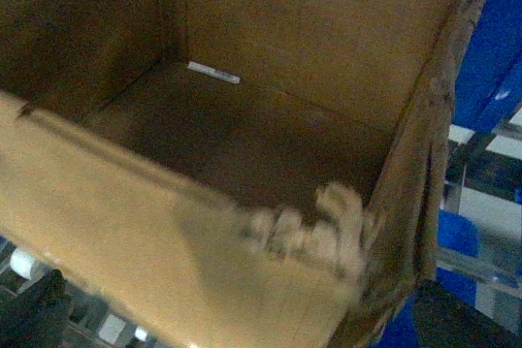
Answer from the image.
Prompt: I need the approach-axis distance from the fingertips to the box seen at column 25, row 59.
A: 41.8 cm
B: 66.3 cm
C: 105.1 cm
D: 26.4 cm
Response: D

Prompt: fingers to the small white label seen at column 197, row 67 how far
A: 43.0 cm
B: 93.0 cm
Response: A

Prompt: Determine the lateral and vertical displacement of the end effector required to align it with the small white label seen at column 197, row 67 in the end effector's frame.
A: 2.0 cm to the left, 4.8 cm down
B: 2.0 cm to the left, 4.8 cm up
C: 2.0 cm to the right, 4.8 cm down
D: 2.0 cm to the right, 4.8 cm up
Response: A

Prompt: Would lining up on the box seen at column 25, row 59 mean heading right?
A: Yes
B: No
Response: B

